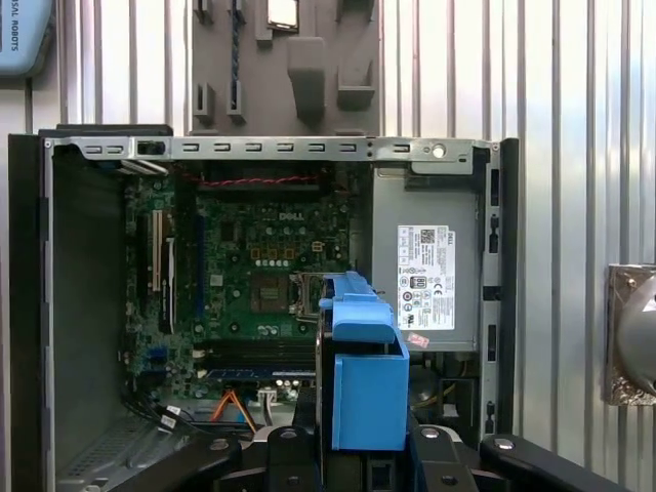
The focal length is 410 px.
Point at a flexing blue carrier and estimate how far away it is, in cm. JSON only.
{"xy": [370, 397], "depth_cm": 11.3}
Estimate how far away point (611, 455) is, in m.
0.467
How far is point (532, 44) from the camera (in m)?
0.459
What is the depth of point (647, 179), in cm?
46.2
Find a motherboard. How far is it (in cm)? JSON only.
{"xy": [227, 272], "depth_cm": 44.2}
